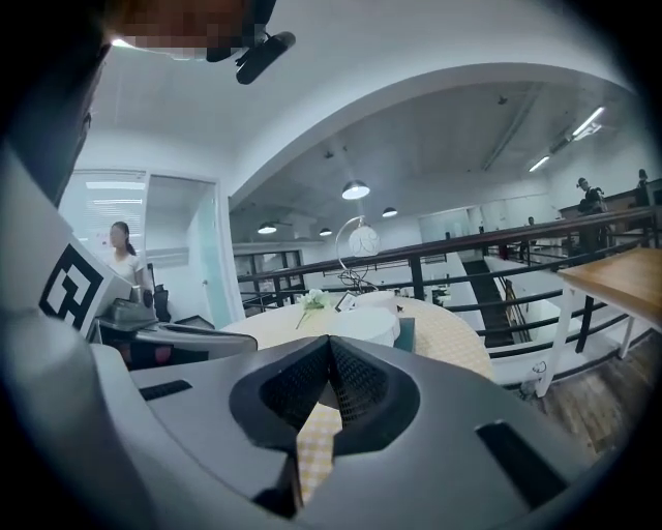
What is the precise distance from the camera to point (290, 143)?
1.25m

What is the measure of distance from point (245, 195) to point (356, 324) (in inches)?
93.60

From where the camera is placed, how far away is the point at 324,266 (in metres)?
1.23

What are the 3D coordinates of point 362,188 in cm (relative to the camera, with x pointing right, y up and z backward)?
(58.9, 127.4, -257.2)

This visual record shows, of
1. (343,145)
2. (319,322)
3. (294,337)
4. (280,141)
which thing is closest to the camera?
(294,337)

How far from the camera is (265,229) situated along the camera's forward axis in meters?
4.29

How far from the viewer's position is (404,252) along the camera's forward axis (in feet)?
2.87

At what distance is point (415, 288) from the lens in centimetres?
86.6

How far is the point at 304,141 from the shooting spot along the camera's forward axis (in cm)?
126.4

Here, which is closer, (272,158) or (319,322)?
(319,322)

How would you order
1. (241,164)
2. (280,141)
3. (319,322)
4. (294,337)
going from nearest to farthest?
1. (294,337)
2. (319,322)
3. (280,141)
4. (241,164)

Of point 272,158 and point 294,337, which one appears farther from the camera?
point 272,158

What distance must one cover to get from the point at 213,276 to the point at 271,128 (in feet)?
6.85

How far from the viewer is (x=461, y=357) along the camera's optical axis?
0.828 ft

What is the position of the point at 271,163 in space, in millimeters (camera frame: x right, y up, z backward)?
(-620, 1065, -1477)

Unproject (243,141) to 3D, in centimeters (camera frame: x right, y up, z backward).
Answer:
(-124.7, 175.8, -178.7)

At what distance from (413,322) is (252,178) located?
2.08m

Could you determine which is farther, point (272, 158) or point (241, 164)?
point (241, 164)

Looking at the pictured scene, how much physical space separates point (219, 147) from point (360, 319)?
2906 mm

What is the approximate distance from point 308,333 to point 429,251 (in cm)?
76.0

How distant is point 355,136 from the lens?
92.06 inches

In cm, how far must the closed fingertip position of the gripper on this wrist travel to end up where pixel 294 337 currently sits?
48.9

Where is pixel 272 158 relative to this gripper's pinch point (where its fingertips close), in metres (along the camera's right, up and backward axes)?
(-0.581, 1.124, -1.307)

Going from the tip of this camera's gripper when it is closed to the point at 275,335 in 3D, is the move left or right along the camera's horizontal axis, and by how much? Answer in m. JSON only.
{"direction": "left", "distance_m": 0.204}

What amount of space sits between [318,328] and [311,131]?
1532 mm

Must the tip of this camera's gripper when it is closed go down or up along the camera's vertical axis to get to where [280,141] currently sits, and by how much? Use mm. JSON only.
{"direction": "up", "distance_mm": 1274}

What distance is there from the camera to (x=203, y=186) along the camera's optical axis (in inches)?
66.73
